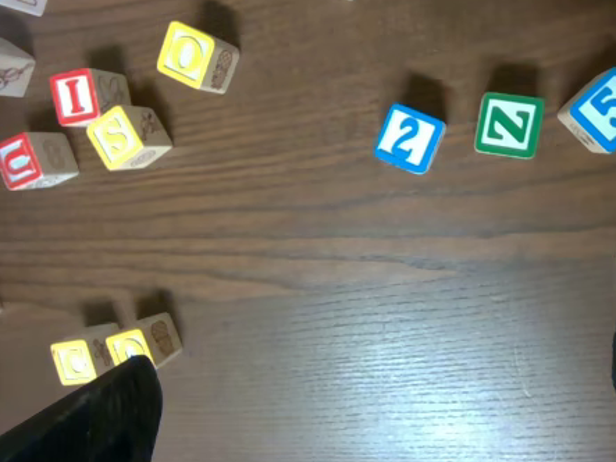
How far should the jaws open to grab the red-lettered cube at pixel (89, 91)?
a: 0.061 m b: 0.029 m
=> b: 0.029 m
